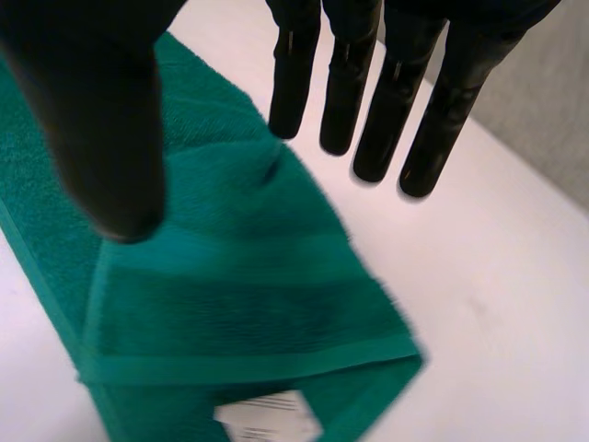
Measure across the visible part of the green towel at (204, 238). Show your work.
Real size ≈ 22.2 cm
Edge pixels: (51, 318), (314, 182)
Size in the image = √((314 − 51)² + (318 − 182)²) = 296 px
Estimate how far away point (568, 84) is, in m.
0.529
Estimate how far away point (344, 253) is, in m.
0.300
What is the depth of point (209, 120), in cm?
33.1
